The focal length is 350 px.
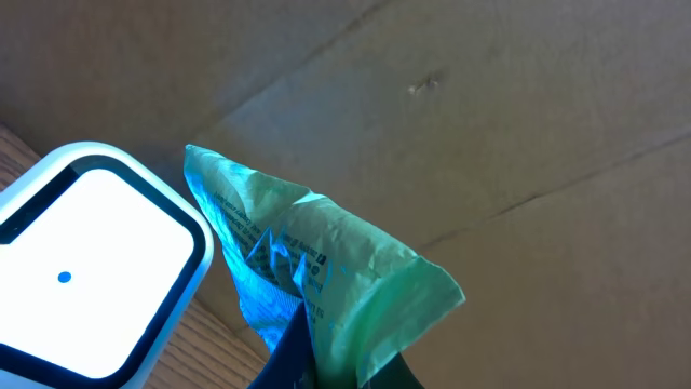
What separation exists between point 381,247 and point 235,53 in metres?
0.15

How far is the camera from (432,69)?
0.18 metres

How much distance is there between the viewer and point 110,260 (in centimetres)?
14.5

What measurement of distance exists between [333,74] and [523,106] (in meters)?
0.10

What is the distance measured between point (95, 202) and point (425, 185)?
0.17 metres

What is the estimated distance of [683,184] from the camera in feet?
0.63

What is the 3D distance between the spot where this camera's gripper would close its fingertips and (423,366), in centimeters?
23.4

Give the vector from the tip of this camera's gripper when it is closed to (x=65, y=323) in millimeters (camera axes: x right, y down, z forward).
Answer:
(-103, 14, 34)

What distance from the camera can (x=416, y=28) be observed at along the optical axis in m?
0.17

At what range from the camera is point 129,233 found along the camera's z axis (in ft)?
0.50

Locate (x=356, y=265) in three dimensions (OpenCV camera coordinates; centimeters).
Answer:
(0.3, 1.5, 7.3)

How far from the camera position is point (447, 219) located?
0.22m

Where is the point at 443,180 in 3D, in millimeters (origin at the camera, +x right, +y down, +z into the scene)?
(60, -7, 208)

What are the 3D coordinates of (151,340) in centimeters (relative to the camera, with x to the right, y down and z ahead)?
(-8.2, 6.3, 14.9)

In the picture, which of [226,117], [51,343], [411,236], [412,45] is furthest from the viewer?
[411,236]

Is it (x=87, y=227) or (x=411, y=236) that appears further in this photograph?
(x=411, y=236)

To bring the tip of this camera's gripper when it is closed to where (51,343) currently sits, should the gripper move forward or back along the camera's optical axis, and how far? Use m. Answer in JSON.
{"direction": "forward", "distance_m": 0.030}

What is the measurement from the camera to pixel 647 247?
21.5 centimetres

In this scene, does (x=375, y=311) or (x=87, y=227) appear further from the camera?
(x=87, y=227)

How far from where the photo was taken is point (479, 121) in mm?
189

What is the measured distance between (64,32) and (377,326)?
0.755 feet

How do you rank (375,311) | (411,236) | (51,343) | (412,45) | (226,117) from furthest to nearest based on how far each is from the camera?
(411,236) > (226,117) > (412,45) > (51,343) > (375,311)

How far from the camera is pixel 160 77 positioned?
19.6 cm

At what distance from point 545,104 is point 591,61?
2.7 centimetres

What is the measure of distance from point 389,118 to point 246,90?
0.264 ft

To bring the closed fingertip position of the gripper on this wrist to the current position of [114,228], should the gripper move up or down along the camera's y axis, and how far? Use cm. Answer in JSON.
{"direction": "up", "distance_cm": 2.0}

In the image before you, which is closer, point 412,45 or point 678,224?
point 412,45
